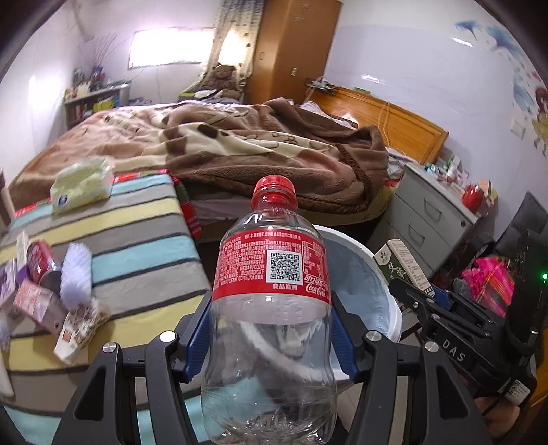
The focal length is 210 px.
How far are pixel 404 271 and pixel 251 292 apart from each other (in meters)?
0.151

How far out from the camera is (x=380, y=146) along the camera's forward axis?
0.750 meters

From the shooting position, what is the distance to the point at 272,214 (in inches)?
4.60

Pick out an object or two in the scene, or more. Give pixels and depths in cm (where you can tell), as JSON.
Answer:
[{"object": "white foam sleeve", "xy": [75, 274]}, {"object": "box", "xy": [400, 267], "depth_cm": 16.7}, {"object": "tissue pack", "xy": [82, 185]}, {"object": "bed", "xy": [257, 150], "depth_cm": 67.1}, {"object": "red can", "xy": [39, 262]}, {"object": "empty clear plastic bottle", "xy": [272, 308]}]

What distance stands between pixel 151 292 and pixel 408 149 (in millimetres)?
1369

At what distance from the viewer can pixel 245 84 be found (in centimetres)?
202.8

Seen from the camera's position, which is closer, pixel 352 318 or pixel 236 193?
pixel 352 318

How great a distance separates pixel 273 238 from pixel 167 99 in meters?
2.726

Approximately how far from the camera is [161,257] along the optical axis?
24.3 centimetres

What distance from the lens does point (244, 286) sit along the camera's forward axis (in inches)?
3.55

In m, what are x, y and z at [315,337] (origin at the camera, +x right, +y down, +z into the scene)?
(0.019, 0.042, 0.083)

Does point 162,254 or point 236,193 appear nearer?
point 162,254

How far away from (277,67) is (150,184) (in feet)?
6.107

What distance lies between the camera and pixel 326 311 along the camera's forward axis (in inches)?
3.69

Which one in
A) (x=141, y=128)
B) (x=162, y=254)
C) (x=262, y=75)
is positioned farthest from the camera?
(x=262, y=75)

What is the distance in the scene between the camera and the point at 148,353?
0.062 meters

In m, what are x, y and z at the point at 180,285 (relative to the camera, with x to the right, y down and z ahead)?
(-0.105, 0.052, 0.222)

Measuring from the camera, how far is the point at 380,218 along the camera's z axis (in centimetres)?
92.0
